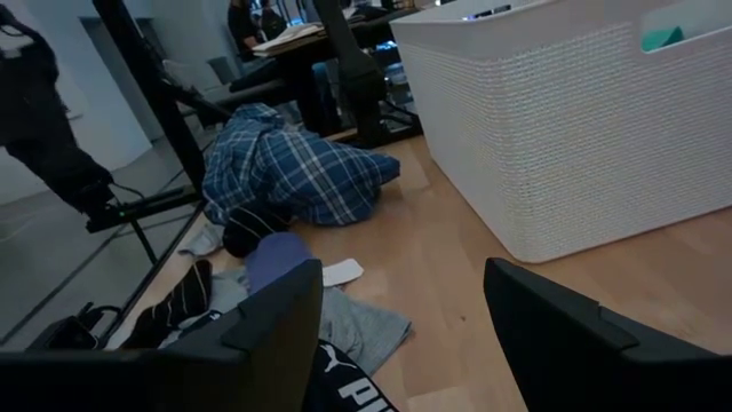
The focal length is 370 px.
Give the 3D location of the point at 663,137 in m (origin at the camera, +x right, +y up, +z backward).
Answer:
(0.229, 0.054, -0.283)

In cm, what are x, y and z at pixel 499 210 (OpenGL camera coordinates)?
(12.1, -0.2, -34.0)

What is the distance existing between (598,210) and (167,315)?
442 mm

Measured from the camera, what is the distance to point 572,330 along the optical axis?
66 millimetres

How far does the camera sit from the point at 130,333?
1.324 feet

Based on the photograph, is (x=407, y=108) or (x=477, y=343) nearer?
(x=477, y=343)

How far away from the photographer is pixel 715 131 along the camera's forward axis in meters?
0.29

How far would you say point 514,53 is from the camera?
0.24 meters

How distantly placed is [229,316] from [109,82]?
226.63 inches

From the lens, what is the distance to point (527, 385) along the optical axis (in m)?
0.08

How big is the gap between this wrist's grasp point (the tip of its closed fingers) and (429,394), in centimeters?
19.7

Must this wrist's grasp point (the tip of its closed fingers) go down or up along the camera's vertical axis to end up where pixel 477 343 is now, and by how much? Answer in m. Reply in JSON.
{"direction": "down", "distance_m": 0.089}

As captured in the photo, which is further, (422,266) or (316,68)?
(316,68)

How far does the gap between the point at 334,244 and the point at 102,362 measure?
1.461ft

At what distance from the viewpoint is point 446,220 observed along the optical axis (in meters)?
0.45

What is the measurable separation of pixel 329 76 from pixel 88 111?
15.062ft

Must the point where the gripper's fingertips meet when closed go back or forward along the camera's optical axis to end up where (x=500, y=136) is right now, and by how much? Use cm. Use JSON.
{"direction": "forward", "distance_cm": 16.9}

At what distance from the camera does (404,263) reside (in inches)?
15.89

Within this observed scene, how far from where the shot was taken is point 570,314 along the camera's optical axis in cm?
6.9

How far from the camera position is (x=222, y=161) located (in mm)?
558

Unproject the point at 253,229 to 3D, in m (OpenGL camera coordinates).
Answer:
(-0.158, -0.030, -0.514)

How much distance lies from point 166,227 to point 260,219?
0.42m

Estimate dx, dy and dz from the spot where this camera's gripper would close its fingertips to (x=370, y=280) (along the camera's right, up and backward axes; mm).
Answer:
(-7, -59, -286)

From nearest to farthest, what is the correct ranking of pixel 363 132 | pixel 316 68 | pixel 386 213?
pixel 386 213 < pixel 363 132 < pixel 316 68

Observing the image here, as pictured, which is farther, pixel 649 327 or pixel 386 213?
pixel 386 213

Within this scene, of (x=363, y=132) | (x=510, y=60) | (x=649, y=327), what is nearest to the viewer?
(x=649, y=327)

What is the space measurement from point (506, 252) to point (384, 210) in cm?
19.3
